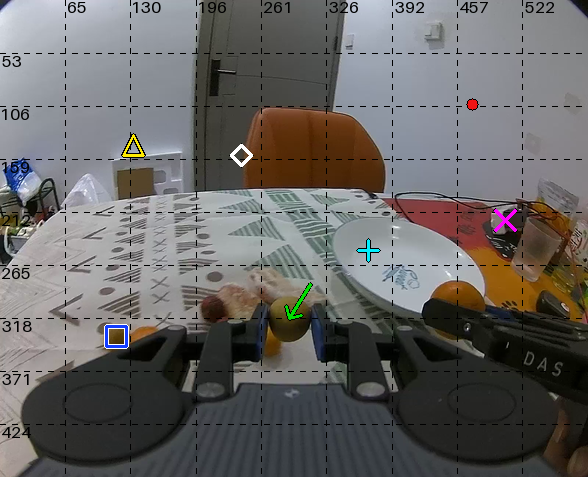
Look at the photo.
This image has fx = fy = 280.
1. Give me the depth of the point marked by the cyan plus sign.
36.9 cm
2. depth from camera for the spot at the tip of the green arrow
13.6 cm
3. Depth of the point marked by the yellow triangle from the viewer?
139.7 cm
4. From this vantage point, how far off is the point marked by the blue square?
19.1 cm
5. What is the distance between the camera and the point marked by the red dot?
72.4 cm
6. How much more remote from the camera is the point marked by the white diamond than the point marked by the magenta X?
117.4 cm
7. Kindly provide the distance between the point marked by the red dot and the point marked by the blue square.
112.8 cm
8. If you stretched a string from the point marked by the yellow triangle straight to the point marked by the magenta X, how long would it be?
181.7 cm
